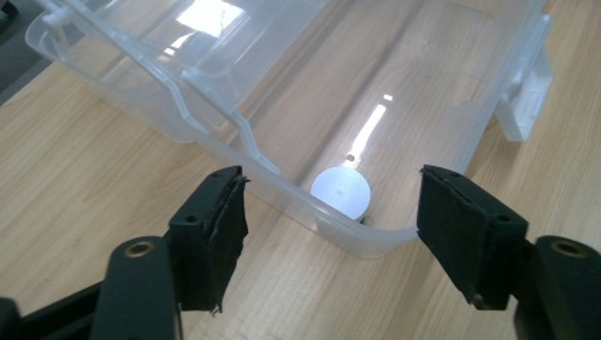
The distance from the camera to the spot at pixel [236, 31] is 36.0 cm.
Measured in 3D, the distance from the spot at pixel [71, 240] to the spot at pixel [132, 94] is 15.9 cm.
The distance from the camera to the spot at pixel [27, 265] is 26.3 cm.
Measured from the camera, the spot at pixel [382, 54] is 32.4 cm away.
